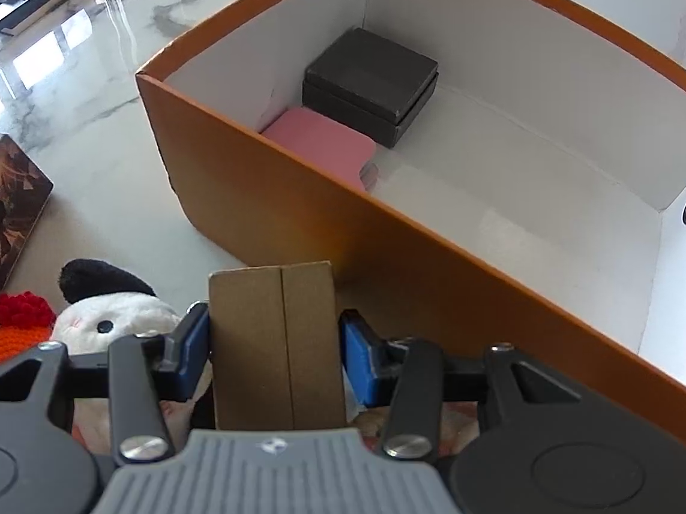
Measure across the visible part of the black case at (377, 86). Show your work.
Actual size ≈ 8.2 cm
Edge pixels: (317, 56), (421, 109)
Apparent size = √((421 − 317)² + (109 − 56)²) = 117 px
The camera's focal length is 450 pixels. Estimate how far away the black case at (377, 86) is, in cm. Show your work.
Depth = focal length × actual size ÷ apparent size = 450 × 8.2 ÷ 117 = 31.5 cm
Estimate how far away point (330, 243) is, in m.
0.172
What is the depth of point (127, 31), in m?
0.407
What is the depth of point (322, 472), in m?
0.051
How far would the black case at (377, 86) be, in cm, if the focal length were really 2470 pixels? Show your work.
Depth = focal length × actual size ÷ apparent size = 2470 × 8.2 ÷ 117 = 173.1 cm
